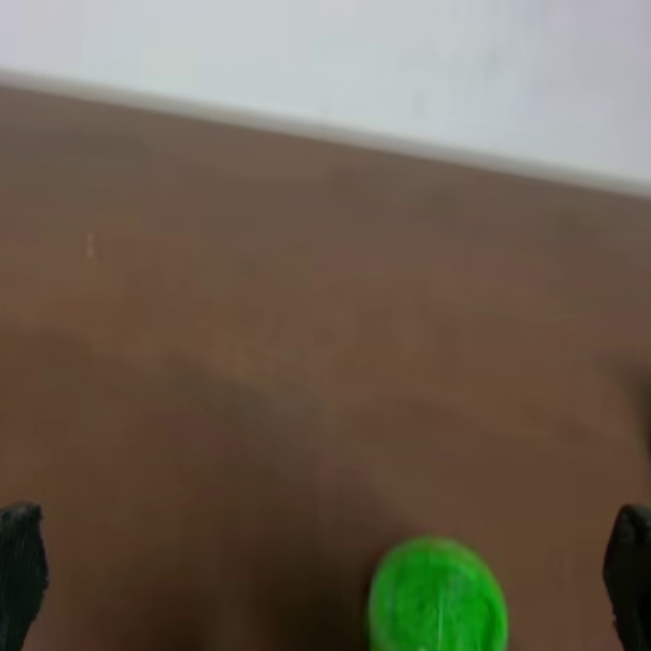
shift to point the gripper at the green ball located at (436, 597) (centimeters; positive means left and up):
(-4, -11)
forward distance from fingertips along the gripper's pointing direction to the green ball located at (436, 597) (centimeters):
8
